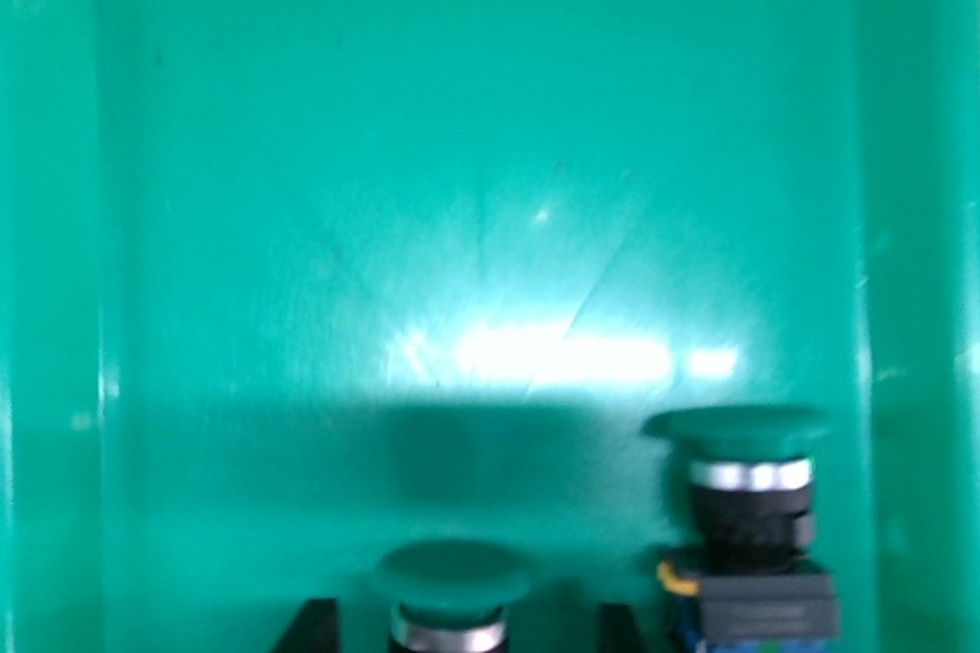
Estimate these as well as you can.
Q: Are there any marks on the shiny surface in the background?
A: Yes, it has some thin scratches and scuffs on it.
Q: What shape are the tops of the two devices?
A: They are wide, rounded caps, a bit like mushroom heads.
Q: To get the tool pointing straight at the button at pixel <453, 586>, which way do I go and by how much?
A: You point straight at the button at pixel <453, 586> after moving 5 mm to the left and 12 mm up.
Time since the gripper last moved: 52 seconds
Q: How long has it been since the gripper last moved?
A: 52 seconds
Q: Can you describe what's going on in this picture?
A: A glossy green surface with raised sides fills most of the view, with a bright light reflecting off it. Near the bottom are two devices with green caps and silver bands, one in the lower middle and one on the right. Dark gripper tips poke in at the bottom edge.
